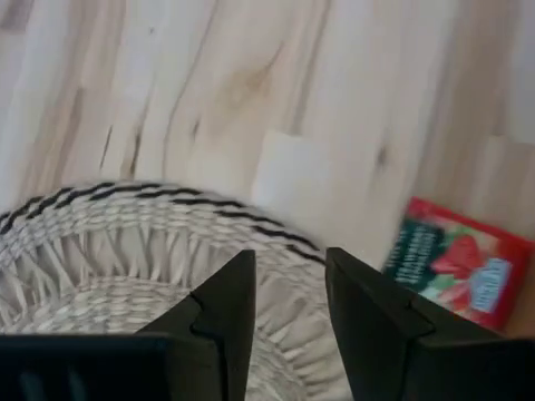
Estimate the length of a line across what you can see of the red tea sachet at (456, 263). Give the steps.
Physical span ≈ 7.4 cm
Opposite edges: (397, 240), (520, 288)
Span in pixels = √((520 − 397)² + (288 − 240)²) = 132 px
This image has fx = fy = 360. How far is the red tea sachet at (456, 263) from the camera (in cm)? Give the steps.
Depth = focal length × physical span ÷ span in pixels = 360 × 7.4 ÷ 132 = 20.2 cm
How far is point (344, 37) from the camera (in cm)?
22.0
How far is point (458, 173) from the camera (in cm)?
21.2
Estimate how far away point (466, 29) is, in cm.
21.4
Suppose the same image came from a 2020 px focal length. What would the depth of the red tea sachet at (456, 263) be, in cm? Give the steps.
Depth = focal length × physical span ÷ span in pixels = 2020 × 7.4 ÷ 132 = 113.2 cm
